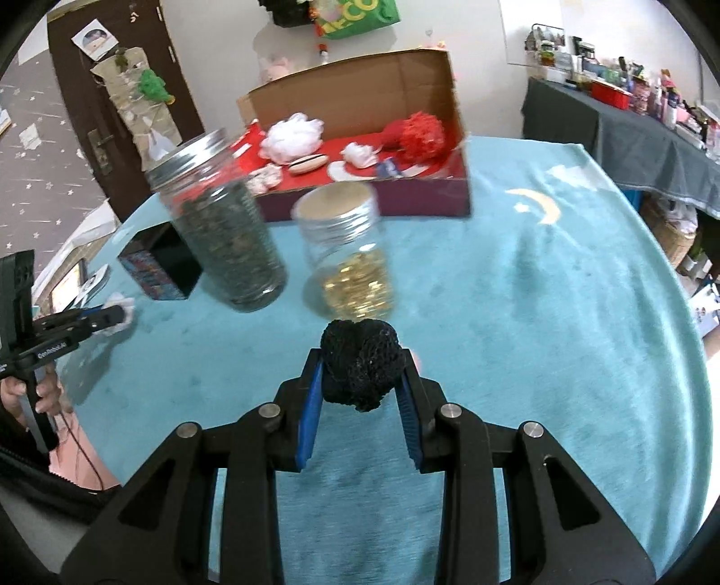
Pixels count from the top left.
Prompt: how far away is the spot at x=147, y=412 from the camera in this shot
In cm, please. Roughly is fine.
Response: ~15 cm

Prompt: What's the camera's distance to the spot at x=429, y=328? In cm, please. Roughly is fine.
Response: ~16 cm

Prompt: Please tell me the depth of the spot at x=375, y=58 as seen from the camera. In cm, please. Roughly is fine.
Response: ~32 cm

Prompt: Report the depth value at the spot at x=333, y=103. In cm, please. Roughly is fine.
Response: ~39 cm

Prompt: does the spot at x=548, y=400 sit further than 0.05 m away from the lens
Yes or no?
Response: yes

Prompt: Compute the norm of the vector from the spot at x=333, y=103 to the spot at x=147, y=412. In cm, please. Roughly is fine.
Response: ~48 cm

